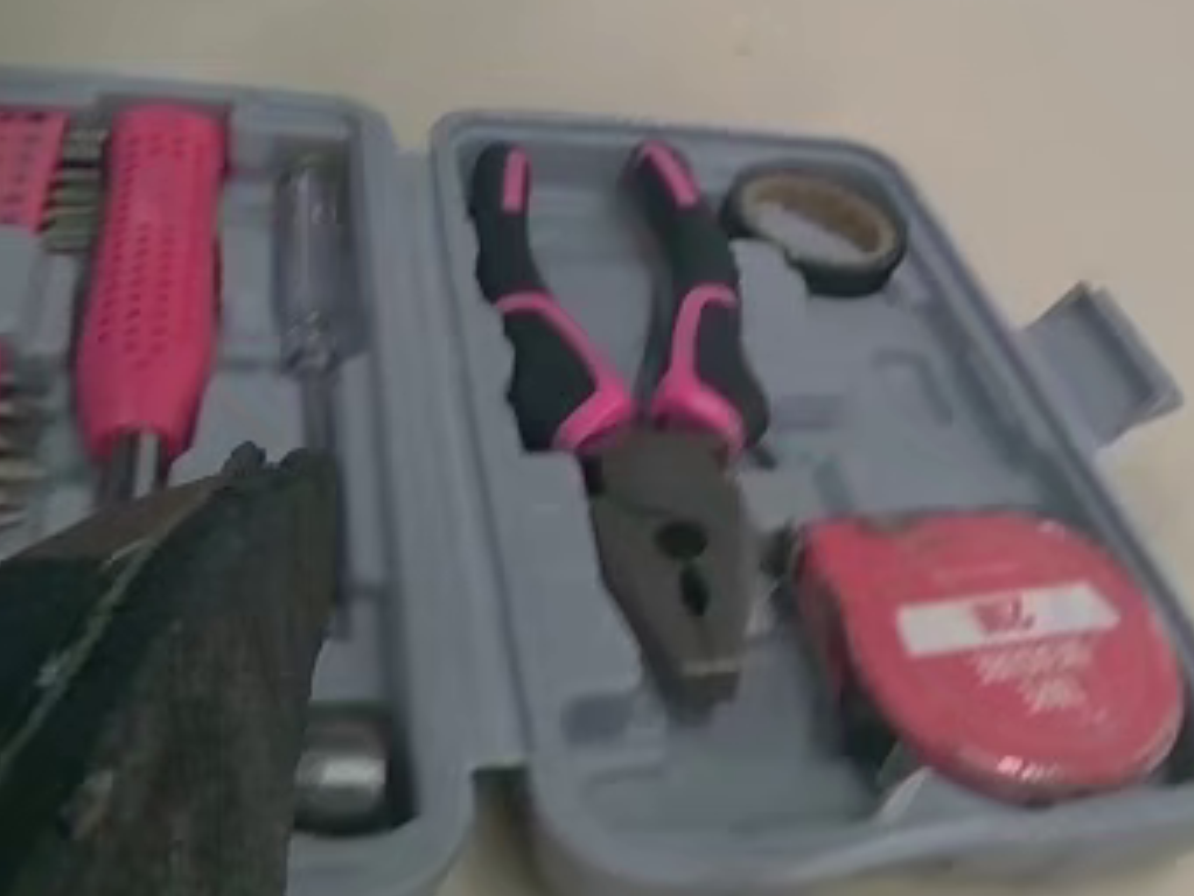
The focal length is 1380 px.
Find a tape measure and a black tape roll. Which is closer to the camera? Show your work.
Tape measure: pixel (1003, 649), depth ≈ 21.9 cm
Black tape roll: pixel (779, 204), depth ≈ 33.9 cm
Compare the depths: 21.9 < 33.9
Answer: tape measure
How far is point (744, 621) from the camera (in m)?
0.22
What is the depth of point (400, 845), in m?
0.17
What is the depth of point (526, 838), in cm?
19.4
